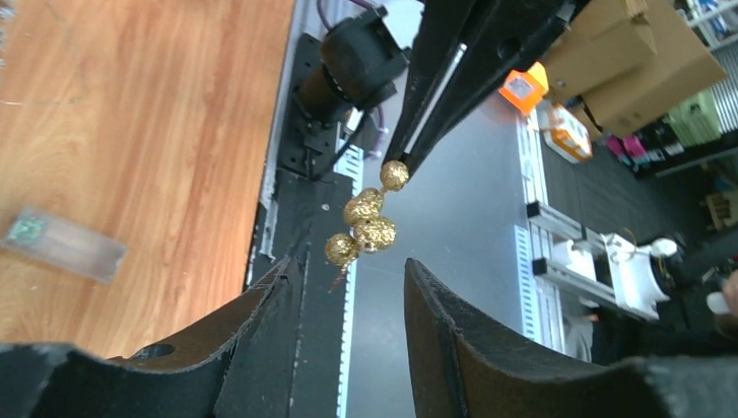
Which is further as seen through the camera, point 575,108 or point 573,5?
point 575,108

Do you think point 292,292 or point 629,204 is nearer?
point 292,292

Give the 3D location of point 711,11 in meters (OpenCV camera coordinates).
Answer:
(2.717, -1.570, 3.573)

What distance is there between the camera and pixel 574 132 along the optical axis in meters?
3.043

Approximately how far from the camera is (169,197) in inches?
15.63

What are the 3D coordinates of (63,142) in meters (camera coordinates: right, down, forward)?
(-0.254, -0.055, 0.353)

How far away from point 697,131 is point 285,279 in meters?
4.432

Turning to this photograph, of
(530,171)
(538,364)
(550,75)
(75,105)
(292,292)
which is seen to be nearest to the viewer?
(538,364)

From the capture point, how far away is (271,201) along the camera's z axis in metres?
0.468

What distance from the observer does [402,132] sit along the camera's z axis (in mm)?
202

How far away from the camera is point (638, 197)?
12.554 ft

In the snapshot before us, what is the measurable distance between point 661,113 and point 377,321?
138.69 inches

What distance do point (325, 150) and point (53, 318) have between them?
316mm

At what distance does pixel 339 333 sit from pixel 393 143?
0.309 m

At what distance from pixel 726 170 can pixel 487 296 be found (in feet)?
16.955

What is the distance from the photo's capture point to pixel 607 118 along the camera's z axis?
316.3 cm

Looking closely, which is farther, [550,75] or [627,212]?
[627,212]

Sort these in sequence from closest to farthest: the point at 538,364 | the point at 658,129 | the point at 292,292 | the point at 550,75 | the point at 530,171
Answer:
the point at 538,364 → the point at 292,292 → the point at 530,171 → the point at 550,75 → the point at 658,129

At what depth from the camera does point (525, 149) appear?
2.900ft

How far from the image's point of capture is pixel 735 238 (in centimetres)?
85.2

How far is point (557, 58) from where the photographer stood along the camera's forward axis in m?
2.814

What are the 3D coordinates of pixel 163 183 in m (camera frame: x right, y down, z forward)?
(-0.190, -0.024, 0.398)

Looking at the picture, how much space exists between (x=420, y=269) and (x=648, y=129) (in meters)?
4.514
